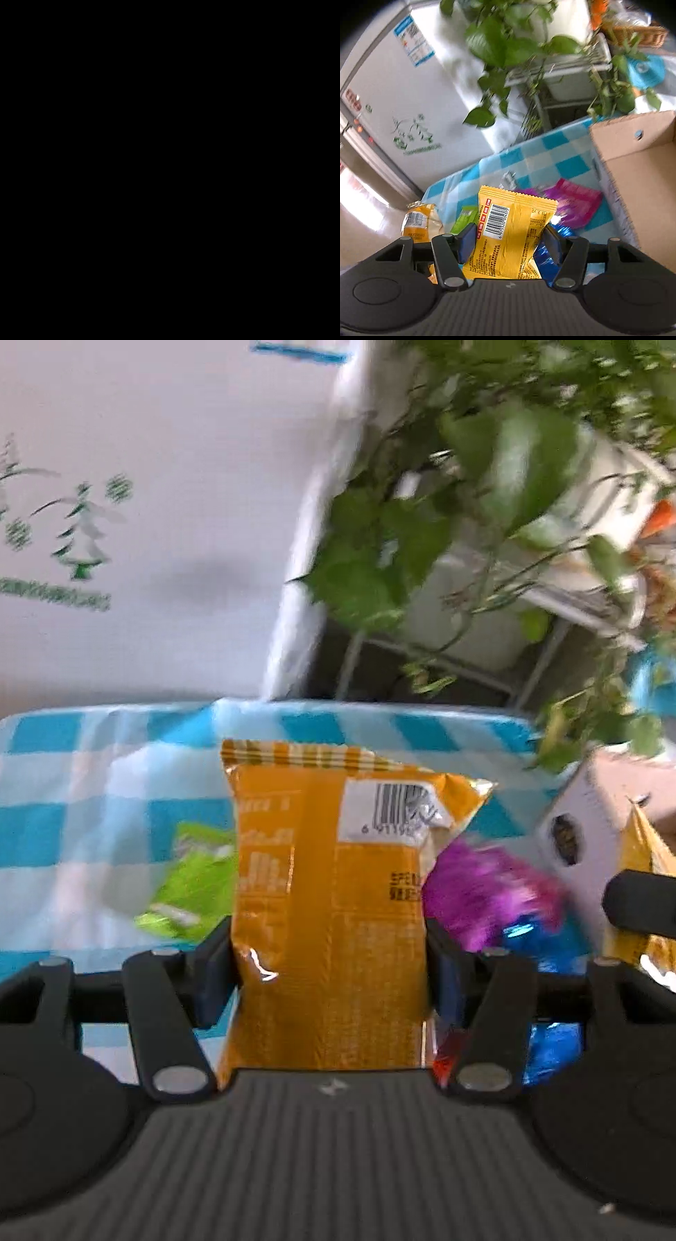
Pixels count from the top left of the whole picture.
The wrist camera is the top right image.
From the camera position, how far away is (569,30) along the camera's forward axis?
282 millimetres

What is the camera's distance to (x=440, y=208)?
1.381 feet

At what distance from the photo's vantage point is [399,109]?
1.492 ft

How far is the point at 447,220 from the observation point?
0.380 m

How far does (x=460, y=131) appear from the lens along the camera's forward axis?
46.0 cm

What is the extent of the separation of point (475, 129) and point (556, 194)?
26.0cm

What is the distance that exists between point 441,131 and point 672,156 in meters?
0.524

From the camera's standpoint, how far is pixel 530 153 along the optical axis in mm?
441

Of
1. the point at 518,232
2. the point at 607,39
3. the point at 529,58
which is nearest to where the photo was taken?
the point at 518,232

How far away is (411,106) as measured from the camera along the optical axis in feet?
1.419

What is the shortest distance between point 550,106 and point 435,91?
401 millimetres

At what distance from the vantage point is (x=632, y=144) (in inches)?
11.14

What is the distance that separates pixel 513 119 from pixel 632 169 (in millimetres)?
391

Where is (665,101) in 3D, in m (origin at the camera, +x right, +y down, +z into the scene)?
(0.383, -0.168, 0.331)

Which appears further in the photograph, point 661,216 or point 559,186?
point 559,186

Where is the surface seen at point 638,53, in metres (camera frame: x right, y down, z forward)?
(0.273, -0.247, 0.283)
